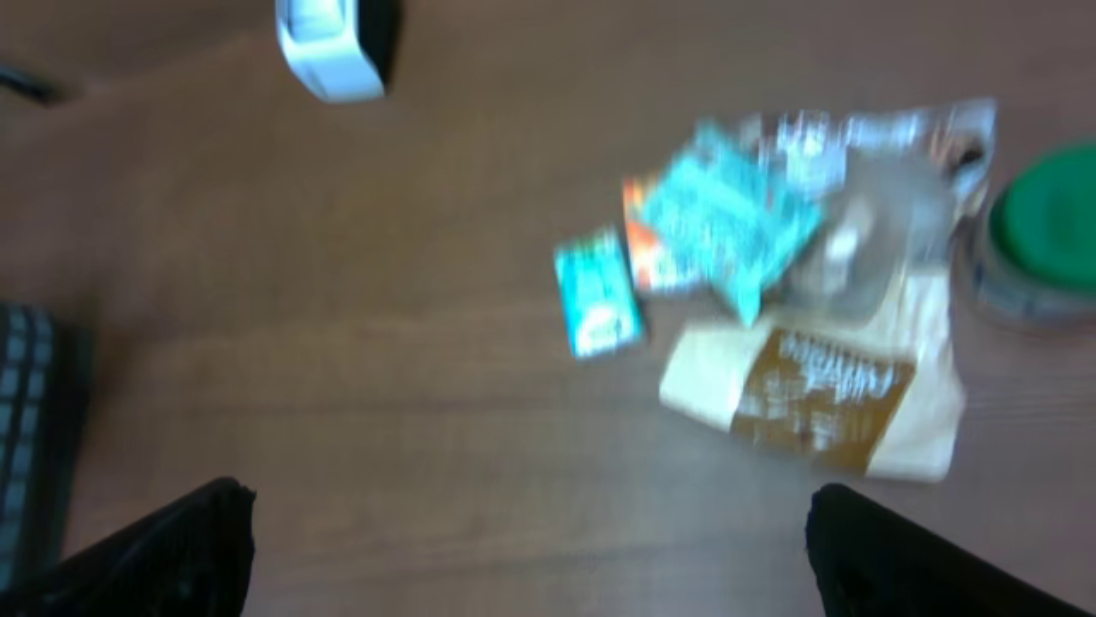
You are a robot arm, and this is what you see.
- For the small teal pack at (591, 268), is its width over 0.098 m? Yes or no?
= no
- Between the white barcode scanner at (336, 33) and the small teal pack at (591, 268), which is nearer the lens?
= small teal pack
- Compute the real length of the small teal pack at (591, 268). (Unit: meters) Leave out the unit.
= 0.079
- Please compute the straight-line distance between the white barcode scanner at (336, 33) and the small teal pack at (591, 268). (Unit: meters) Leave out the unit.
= 0.324
